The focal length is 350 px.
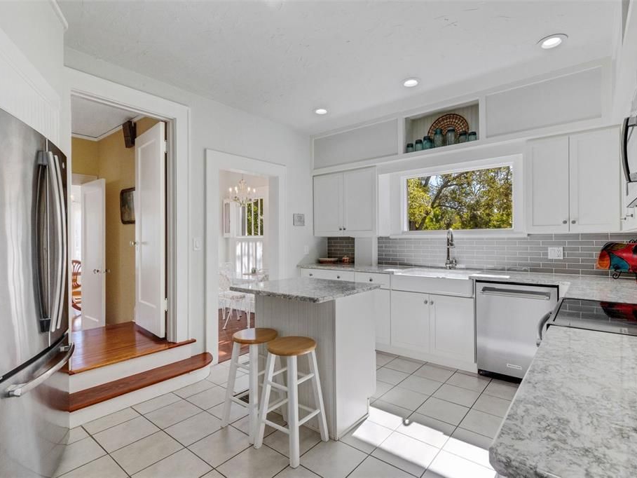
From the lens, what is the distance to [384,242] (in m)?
4.37

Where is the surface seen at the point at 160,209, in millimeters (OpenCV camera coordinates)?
(-1439, -267, 3271)

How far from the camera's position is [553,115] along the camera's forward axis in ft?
9.38

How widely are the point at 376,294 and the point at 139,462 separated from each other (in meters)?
2.44

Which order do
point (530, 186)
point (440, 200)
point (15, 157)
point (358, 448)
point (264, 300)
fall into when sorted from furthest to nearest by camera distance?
point (440, 200), point (530, 186), point (264, 300), point (358, 448), point (15, 157)

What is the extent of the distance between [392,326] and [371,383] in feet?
3.81

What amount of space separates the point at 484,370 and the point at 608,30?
2.70m

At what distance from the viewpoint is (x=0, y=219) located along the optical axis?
1.39 meters

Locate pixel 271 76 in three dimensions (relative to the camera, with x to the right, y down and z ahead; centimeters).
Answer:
(-40, -139, 301)

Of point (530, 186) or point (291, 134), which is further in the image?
point (291, 134)

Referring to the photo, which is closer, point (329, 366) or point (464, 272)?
point (329, 366)

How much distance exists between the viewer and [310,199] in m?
4.68

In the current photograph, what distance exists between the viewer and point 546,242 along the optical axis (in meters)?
3.20

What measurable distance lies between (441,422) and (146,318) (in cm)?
282

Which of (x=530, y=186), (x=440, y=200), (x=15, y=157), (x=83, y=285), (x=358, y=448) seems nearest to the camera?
(x=15, y=157)

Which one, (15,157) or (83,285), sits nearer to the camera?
(15,157)

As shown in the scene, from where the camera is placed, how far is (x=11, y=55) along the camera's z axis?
1.60 metres

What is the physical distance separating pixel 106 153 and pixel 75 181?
583mm

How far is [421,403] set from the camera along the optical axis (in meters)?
2.58

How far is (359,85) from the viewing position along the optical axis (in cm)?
316

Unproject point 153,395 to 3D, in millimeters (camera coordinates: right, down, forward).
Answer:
(-1292, 1229, 2802)

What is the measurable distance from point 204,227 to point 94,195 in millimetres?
2093

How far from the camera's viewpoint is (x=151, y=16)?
224 cm
